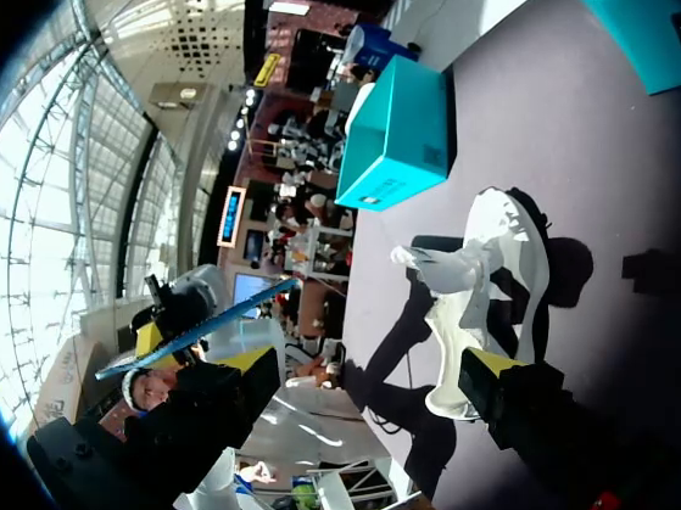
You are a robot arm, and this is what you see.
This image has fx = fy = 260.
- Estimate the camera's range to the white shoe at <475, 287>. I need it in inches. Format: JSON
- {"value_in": 9.1}
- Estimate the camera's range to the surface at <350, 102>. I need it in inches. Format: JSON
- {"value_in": 135.3}
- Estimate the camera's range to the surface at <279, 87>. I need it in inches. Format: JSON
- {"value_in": 200.2}
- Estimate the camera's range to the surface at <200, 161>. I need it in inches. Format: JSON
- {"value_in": 212.4}
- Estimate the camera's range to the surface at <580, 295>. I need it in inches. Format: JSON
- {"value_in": 7.0}
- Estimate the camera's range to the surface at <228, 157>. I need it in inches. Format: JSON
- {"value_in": 233.2}
